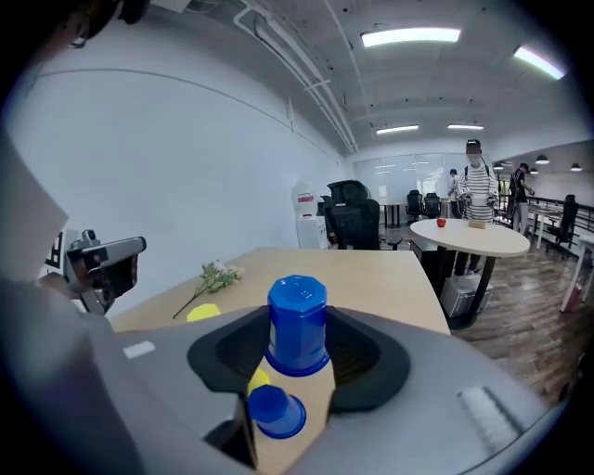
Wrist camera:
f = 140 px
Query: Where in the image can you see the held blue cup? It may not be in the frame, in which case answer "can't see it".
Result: [298, 326]
